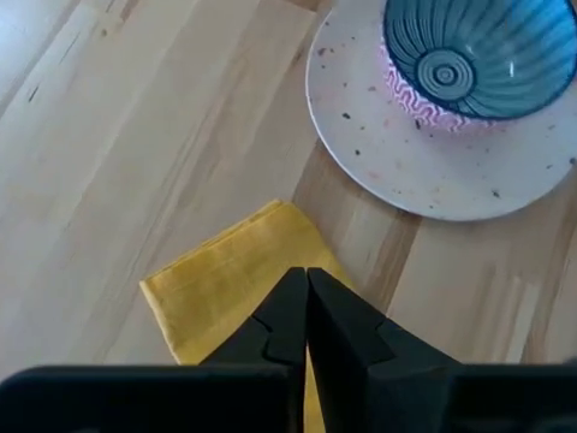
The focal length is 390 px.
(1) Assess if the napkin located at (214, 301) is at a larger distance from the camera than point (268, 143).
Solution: no
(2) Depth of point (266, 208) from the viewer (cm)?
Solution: 26.1 centimeters
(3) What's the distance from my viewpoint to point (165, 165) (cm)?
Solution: 27.6 centimeters
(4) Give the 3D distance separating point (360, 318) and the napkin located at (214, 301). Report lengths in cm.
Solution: 18.0 centimeters
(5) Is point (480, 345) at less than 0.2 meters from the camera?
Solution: no
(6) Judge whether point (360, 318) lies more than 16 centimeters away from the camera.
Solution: no
